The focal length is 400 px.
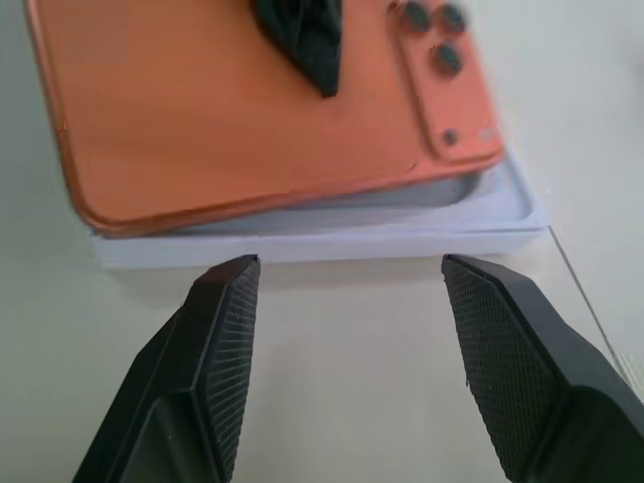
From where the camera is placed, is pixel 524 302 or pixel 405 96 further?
pixel 405 96

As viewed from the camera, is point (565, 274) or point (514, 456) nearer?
point (514, 456)

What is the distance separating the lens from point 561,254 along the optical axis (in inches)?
8.39

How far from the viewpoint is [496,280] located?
75 millimetres

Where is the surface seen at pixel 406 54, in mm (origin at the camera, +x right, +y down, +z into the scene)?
(37, -78, 165)

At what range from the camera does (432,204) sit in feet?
0.582

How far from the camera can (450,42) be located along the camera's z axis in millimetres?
175

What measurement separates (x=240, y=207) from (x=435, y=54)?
113 millimetres

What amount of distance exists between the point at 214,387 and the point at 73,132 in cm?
8.1

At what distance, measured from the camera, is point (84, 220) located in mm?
102

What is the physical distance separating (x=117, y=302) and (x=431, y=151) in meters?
0.126

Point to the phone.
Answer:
(242,112)

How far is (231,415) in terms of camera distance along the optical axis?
7.0cm

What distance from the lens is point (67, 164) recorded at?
0.102 m

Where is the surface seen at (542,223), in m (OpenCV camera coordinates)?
(0.111, -0.008, 0.194)

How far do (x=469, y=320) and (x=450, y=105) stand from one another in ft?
0.372

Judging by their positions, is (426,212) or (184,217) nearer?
(184,217)

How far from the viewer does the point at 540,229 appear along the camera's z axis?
193mm

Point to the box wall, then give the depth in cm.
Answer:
(332, 246), 14.6 cm
